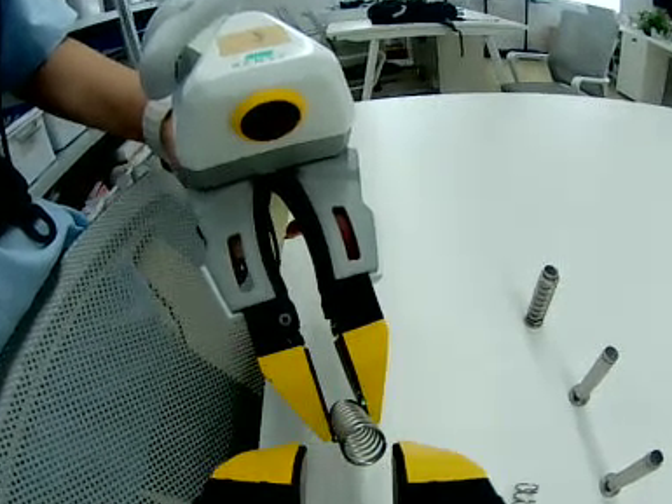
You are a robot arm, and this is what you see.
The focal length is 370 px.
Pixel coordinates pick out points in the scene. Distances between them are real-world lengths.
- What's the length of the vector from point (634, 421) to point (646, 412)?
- 16 mm
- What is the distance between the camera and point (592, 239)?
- 324 mm
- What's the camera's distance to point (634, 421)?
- 181 mm
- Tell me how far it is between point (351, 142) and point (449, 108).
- 221 mm
